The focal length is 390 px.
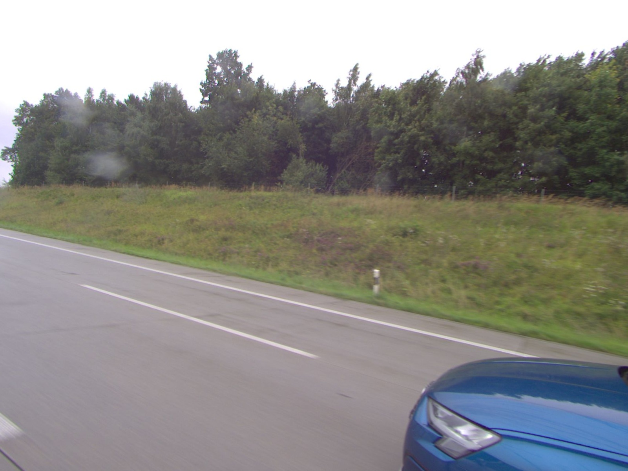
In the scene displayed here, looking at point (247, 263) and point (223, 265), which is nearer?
point (223, 265)

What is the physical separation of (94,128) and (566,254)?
63579mm

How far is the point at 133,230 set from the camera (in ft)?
88.0

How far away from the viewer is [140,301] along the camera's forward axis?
25.3 ft

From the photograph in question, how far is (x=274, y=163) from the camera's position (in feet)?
168

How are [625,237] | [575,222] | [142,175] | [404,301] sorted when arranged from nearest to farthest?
1. [404,301]
2. [625,237]
3. [575,222]
4. [142,175]

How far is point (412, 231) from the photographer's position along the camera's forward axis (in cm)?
1977

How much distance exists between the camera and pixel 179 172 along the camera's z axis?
5086 centimetres

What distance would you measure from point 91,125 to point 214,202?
135ft

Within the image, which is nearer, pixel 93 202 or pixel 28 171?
pixel 93 202

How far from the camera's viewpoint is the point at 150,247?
2367 centimetres

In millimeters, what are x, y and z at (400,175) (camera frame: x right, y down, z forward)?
(8186, -5448, 36561)

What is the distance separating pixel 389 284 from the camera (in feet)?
50.8

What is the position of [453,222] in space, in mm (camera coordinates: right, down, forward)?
(7675, -680, 21226)

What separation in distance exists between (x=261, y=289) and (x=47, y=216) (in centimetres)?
2984

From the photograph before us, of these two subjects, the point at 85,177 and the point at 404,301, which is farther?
the point at 85,177

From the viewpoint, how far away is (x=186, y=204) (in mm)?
31888

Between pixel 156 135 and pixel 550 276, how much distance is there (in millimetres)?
51586

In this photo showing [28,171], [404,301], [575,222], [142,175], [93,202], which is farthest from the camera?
[28,171]

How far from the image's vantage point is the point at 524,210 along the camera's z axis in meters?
21.3

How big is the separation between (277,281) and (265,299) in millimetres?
4176

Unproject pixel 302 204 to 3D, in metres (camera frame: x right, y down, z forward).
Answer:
(-0.77, -2.07, 27.18)

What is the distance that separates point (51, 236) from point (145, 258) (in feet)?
30.5
